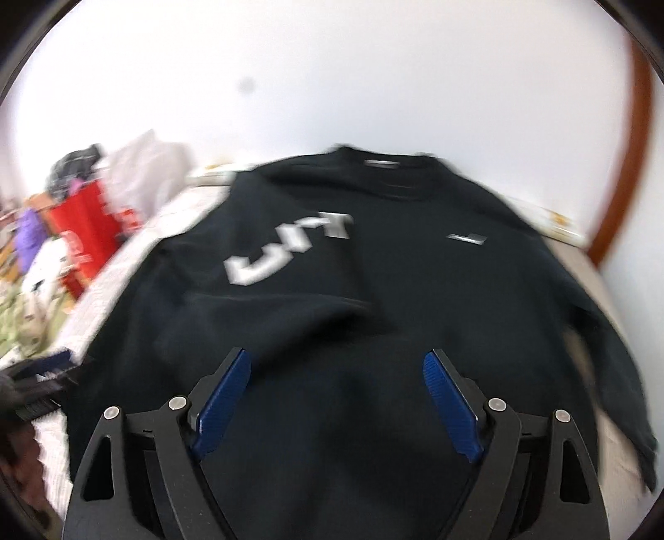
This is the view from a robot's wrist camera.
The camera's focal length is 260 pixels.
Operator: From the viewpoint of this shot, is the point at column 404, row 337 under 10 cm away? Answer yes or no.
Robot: No
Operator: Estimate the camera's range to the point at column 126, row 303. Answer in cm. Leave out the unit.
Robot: 21.6
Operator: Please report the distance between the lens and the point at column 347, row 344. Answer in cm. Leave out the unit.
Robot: 19.4
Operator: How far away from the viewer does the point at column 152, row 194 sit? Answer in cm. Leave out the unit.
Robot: 46.6
